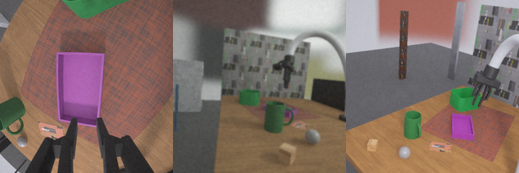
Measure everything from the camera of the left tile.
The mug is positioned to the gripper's left.
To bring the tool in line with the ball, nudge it left.
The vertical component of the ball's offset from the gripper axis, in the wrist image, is nineteen centimetres down.
